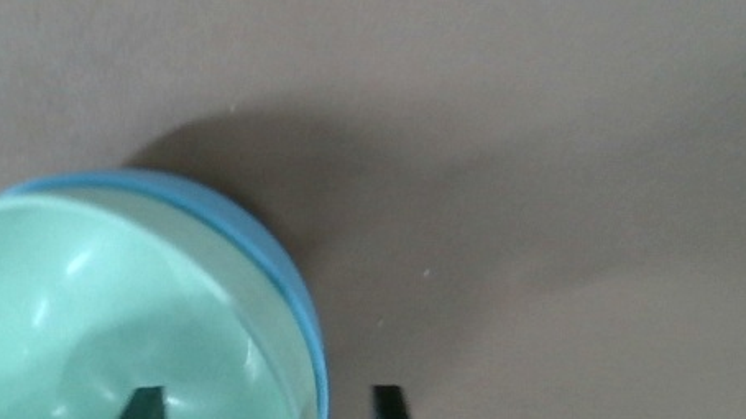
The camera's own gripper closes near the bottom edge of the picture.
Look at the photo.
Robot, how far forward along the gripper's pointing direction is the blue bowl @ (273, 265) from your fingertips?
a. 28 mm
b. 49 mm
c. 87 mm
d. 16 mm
d. 16 mm
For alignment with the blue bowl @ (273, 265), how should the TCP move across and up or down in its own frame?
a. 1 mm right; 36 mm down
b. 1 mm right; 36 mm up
b. 1 mm right; 36 mm up
